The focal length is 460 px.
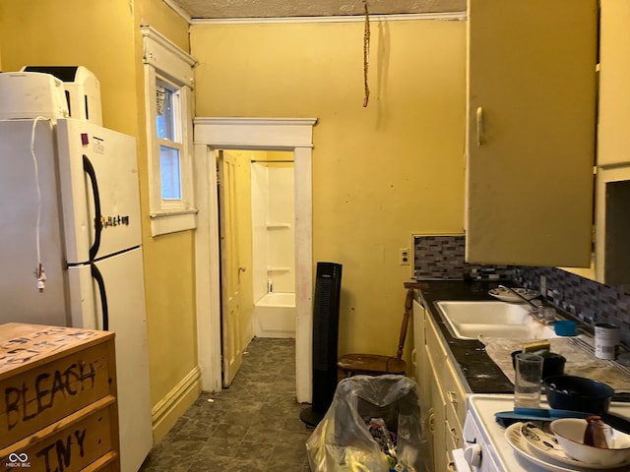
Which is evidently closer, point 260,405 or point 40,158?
point 40,158

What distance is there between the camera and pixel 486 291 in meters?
2.91

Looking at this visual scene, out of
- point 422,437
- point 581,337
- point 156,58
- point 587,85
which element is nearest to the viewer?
point 587,85

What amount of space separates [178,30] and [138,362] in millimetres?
2181

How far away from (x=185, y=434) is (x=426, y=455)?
1.58 m

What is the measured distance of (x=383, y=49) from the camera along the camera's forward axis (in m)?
3.20

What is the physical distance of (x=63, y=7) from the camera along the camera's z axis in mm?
2385

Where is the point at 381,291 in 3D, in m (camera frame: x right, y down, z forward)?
(0.49, 0.41, 3.36)

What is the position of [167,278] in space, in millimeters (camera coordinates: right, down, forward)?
(-951, 277, 2969)

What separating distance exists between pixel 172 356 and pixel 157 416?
15.0 inches

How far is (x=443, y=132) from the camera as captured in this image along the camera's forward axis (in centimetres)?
322

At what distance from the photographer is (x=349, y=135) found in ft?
10.7

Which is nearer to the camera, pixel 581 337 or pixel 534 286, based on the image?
pixel 581 337

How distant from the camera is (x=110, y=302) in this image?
2.14m

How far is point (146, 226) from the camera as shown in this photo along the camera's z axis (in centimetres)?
266

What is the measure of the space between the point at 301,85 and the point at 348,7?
590 millimetres

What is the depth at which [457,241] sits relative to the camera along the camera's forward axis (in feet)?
10.7

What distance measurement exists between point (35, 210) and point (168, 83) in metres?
1.46

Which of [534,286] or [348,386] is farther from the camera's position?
[534,286]

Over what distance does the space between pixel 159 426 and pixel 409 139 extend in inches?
98.8

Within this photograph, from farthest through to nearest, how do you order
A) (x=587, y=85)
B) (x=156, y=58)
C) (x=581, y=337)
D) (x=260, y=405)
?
(x=260, y=405), (x=156, y=58), (x=581, y=337), (x=587, y=85)

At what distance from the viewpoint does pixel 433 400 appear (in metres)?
2.18

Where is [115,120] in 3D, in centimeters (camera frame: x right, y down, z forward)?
(-107, -62, 247)
